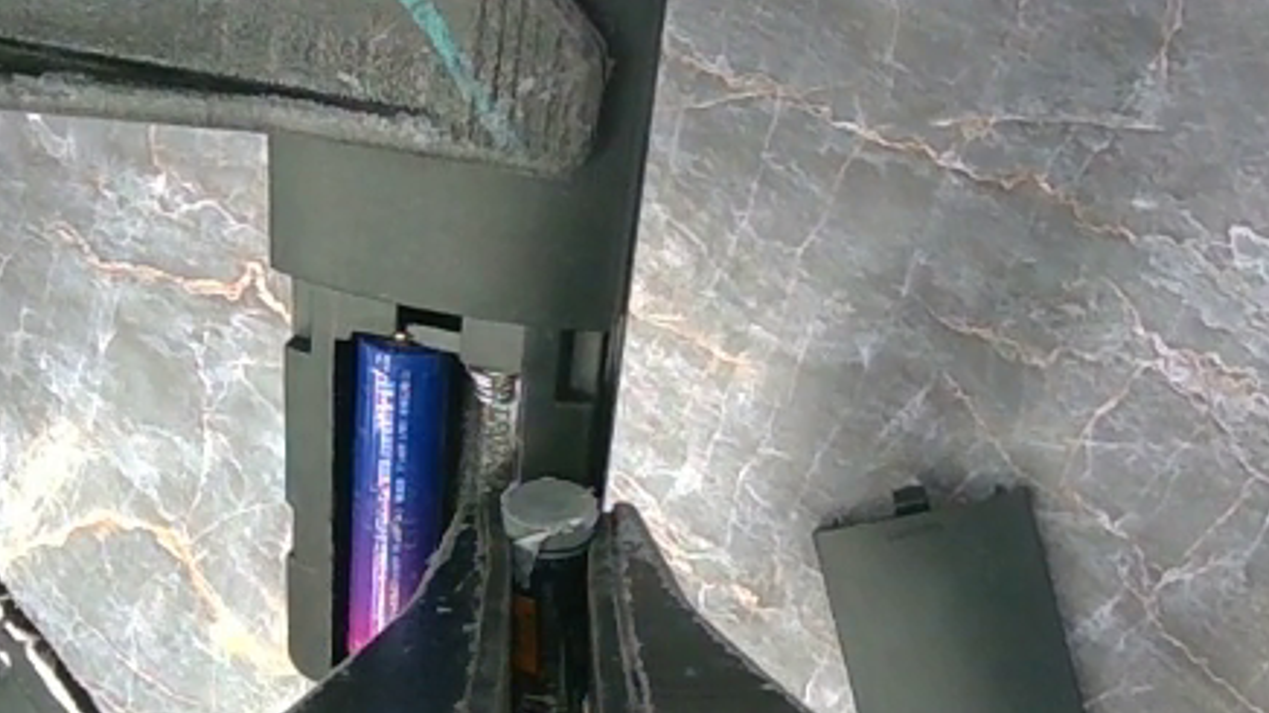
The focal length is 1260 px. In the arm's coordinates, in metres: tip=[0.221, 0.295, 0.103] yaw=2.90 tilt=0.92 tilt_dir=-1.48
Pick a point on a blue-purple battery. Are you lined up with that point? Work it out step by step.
Blue-purple battery: at (400, 373)
Where the gripper would land if lowered vertically: (763, 459)
Error right in the image ~ -0.011 m
Error up in the image ~ 0.018 m
Image right, in the arm's axes = (cos(yaw), sin(yaw)) = (cos(2.90), sin(2.90)) = (-0.971, 0.239)
Image up, in the arm's axes = (-sin(yaw), cos(yaw)) = (-0.239, -0.971)
Move = error right * image right + error up * image up = -0.011 * (-0.971, 0.239) + 0.018 * (-0.239, -0.971) = (0.006, -0.020) m
New position = tip + move = (0.221, 0.295) + (0.006, -0.020) = (0.227, 0.275) m
Distance to move = sqrt(0.006**2 + (-0.020)**2) = 0.021 m
Lined up (within 0.02 m)? 0.021 >= 0.02, so no
